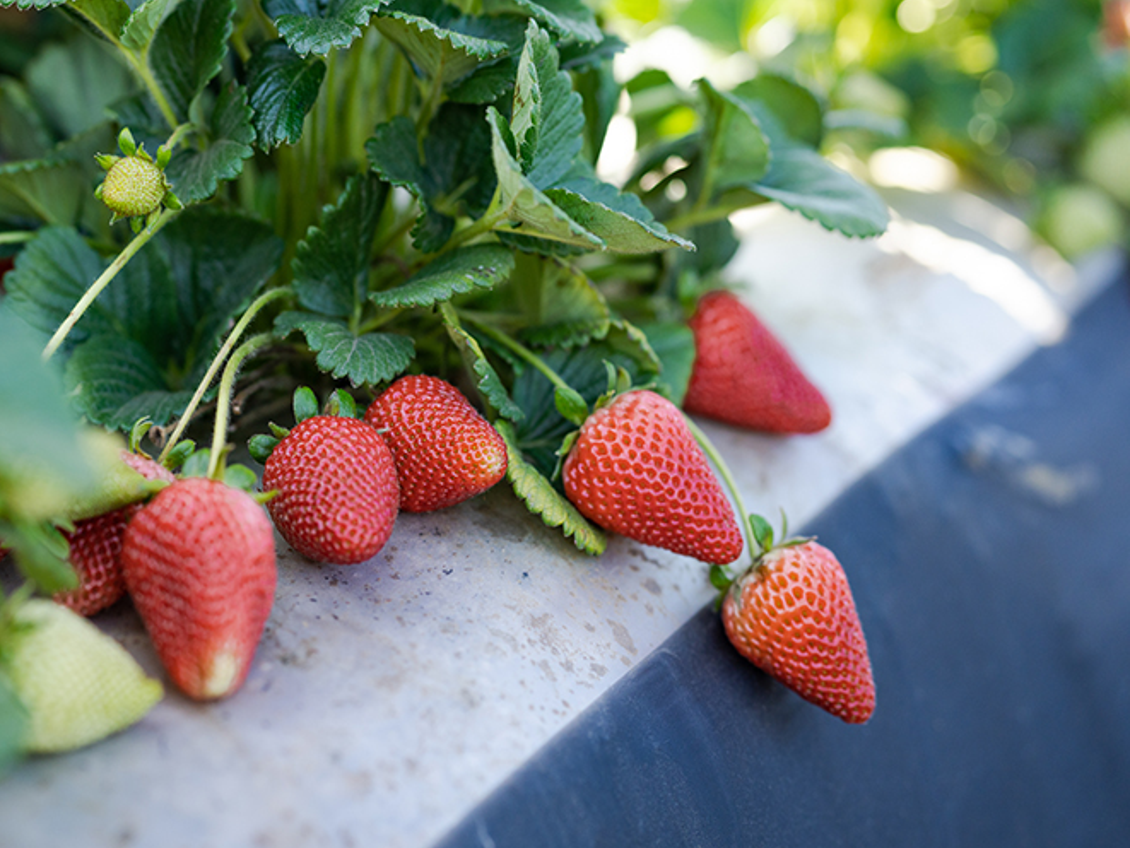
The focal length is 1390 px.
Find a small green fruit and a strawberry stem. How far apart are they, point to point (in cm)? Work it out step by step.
Small green fruit: pixel (72, 679), depth ≈ 26.3 cm
Strawberry stem: pixel (217, 365), depth ≈ 33.6 cm
Gap across the image ≈ 6.4 cm
Depth gap = 33.6 - 26.3 = 7.3 cm
Total distance = sqrt(gap across the image^2 + depth gap^2) = sqrt(6.4^2 + 7.3^2) = 9.7 cm
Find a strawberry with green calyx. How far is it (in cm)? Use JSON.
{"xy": [205, 566], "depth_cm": 27.7}
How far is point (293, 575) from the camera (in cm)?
32.7
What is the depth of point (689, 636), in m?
0.352
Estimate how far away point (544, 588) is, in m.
0.340
